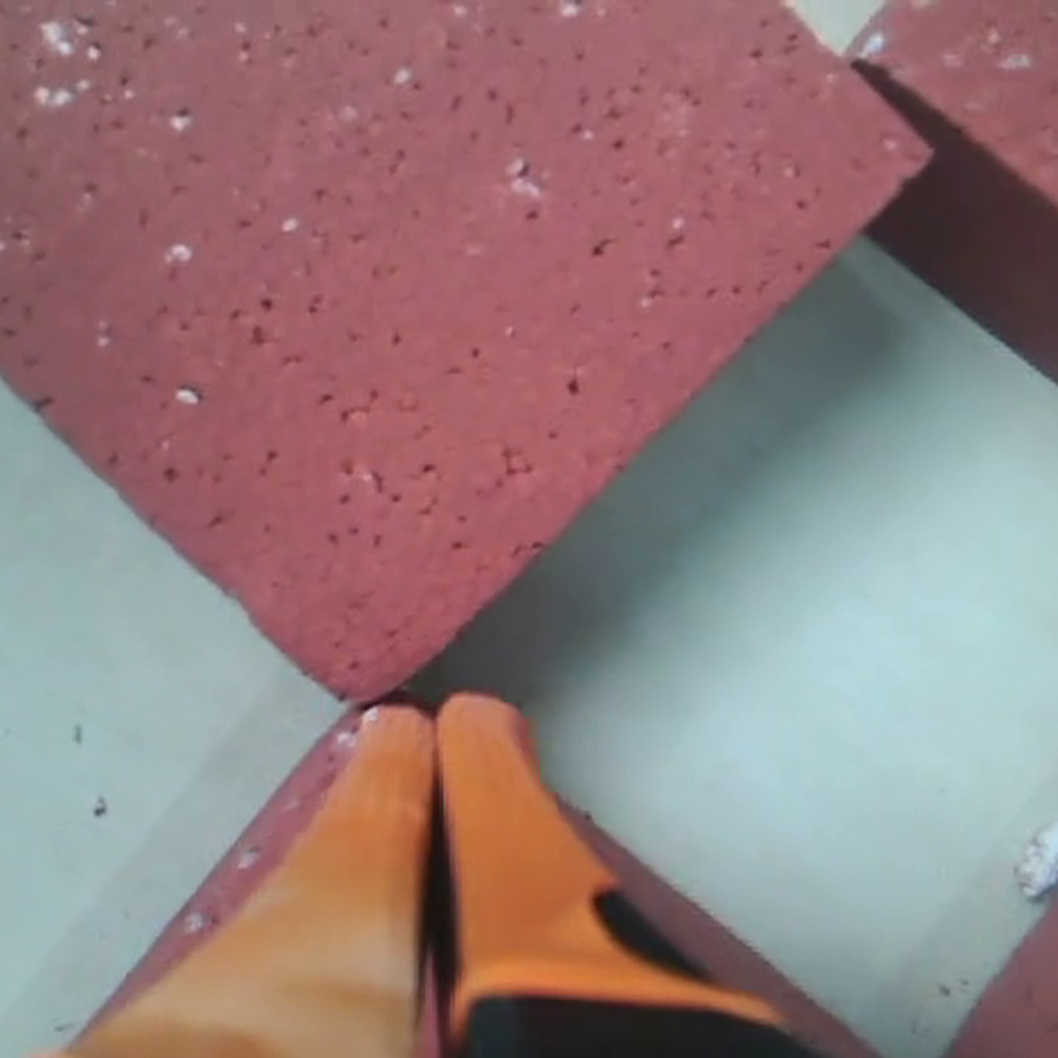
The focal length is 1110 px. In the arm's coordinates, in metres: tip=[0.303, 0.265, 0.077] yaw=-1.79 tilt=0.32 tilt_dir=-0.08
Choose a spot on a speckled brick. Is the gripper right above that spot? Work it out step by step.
Speckled brick: at (356, 280)
Spot straight below the gripper: (455, 641)
Gap right in the image ≈ -0.016 m
Gap up in the image ≈ 0.061 m
Image right, in the arm's axes = (cos(yaw), sin(yaw)) = (cos(-1.79), sin(-1.79)) = (-0.217, -0.976)
Image up, in the arm's axes = (-sin(yaw), cos(yaw)) = (0.976, -0.217)
Move = gap right × image right + gap up × image up = -0.016 × (-0.217, -0.976) + 0.061 × (0.976, -0.217) = (0.063, 0.002) m
Target = tip + move = (0.303, 0.265) + (0.063, 0.002) = (0.366, 0.267) m
Length of the move = √(0.063² + 0.002²) = 0.063 m
Lined up (within 0.02 m)? 0.063 ≥ 0.02, so no
